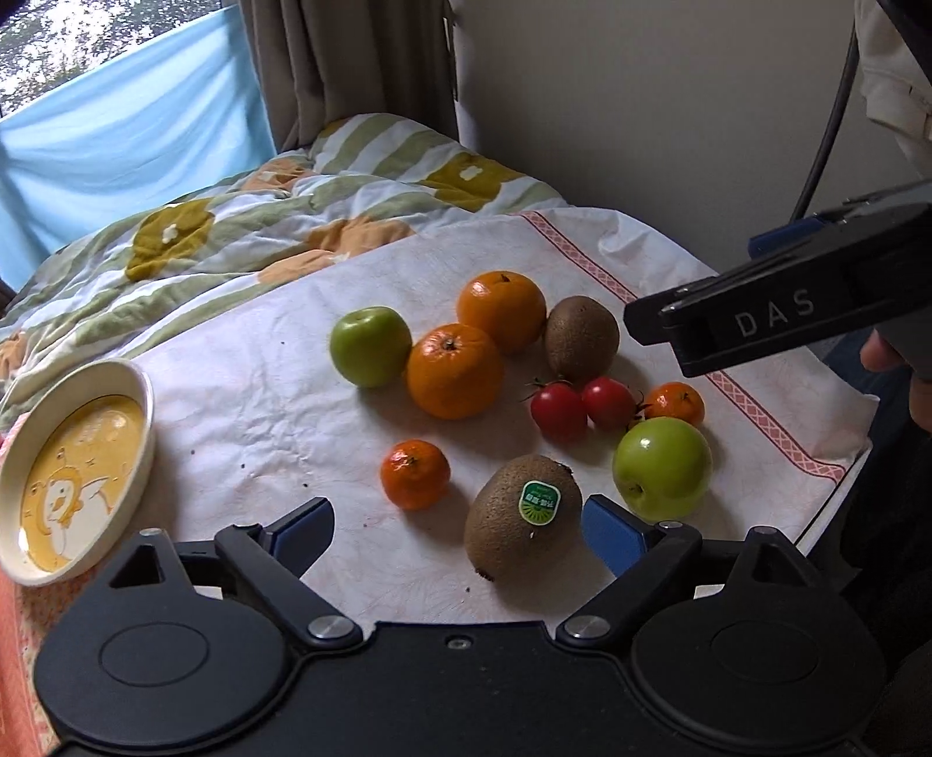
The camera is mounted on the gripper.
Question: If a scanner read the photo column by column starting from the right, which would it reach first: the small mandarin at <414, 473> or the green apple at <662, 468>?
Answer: the green apple

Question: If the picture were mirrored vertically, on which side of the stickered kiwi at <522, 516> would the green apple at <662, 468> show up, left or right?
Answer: right

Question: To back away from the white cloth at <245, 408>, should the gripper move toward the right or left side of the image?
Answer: right

